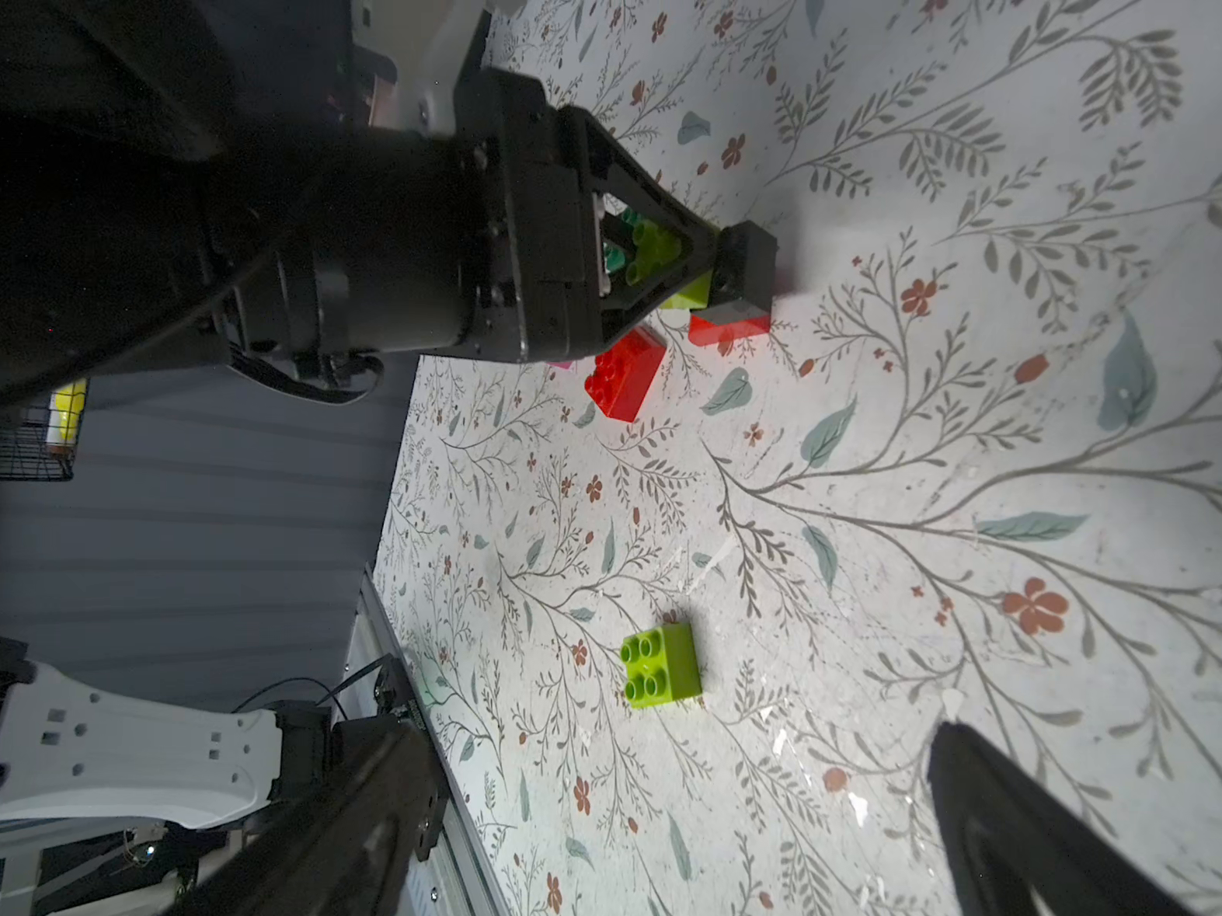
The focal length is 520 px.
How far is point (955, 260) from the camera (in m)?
0.189
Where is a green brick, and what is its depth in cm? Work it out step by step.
Pixel: (657, 655)
Opposite edges: (626, 672), (696, 659)
Size in the image = sqrt((696 - 626)^2 + (672 - 659)^2) = 71 px
Physical size ≈ 3.6 cm
Depth = focal length * physical size / size in the image = 520 * 3.6 / 71 = 26.4 cm
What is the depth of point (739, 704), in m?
0.235
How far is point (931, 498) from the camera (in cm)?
18.5
